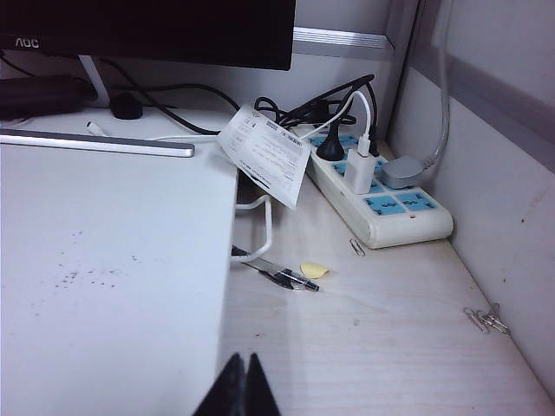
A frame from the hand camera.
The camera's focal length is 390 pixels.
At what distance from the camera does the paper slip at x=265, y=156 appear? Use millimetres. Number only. 439
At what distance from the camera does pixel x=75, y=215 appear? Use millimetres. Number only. 313
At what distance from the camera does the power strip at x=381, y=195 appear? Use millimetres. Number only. 433
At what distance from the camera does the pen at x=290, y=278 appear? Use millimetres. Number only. 359
